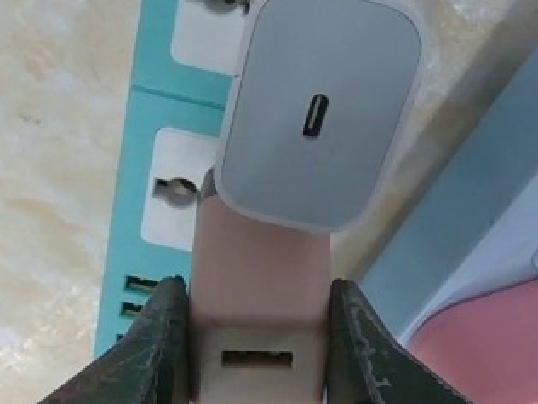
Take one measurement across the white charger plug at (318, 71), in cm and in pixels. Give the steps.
True size ≈ 2.6 cm
Edges: (243, 54), (412, 94)
Apparent size = √((412 − 243)² + (94 − 54)²) = 174 px
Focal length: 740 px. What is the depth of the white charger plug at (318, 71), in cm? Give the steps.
Distance from the camera = focal length × true size ÷ apparent size = 740 × 2.6 ÷ 174 = 11.1 cm
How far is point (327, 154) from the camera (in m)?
0.117
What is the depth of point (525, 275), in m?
0.178
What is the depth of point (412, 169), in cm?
20.3
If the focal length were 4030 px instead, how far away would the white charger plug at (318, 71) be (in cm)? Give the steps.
Distance from the camera = focal length × true size ÷ apparent size = 4030 × 2.6 ÷ 174 = 60.2 cm
